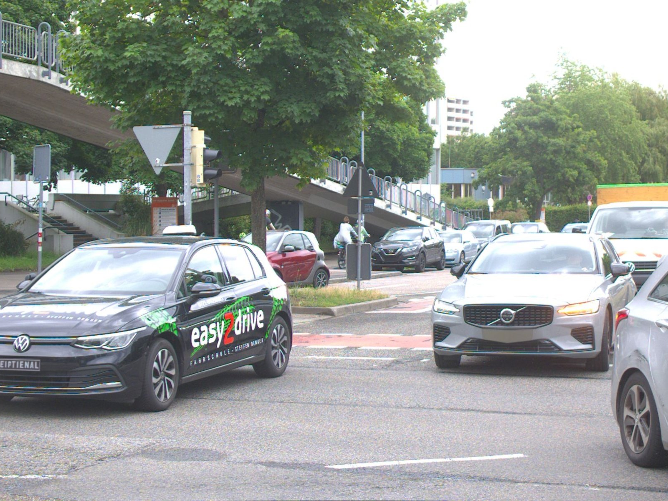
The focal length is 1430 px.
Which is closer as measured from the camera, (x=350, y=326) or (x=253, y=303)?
(x=253, y=303)

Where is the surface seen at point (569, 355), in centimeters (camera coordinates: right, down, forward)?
(236, 104, 1431)

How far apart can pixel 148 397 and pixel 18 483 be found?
3076 millimetres

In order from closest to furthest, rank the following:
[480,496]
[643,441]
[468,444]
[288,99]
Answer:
1. [480,496]
2. [643,441]
3. [468,444]
4. [288,99]

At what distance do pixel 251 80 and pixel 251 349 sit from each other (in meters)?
11.1

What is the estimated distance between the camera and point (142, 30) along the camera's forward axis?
24.2 m

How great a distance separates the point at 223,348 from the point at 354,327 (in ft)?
30.5

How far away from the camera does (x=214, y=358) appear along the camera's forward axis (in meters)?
12.5

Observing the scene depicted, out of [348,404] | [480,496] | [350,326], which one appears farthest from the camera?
[350,326]

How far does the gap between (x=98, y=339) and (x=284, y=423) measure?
1665mm

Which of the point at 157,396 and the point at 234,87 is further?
the point at 234,87

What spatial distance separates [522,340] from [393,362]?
2099 millimetres

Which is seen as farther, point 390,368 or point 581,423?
point 390,368

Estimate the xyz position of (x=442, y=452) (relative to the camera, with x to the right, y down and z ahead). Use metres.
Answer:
(0.76, 1.41, 10.05)

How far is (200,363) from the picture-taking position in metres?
12.4

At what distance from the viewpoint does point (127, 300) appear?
40.5 feet

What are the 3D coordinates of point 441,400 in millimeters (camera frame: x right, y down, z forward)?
(974, 1345, 12922)

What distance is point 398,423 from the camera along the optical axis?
1139cm

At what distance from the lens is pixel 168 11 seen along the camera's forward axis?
1004 inches

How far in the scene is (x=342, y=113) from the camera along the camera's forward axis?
2520cm

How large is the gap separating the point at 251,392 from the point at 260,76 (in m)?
11.5

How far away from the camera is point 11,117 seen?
4427cm

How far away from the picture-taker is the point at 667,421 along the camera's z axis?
29.1 ft
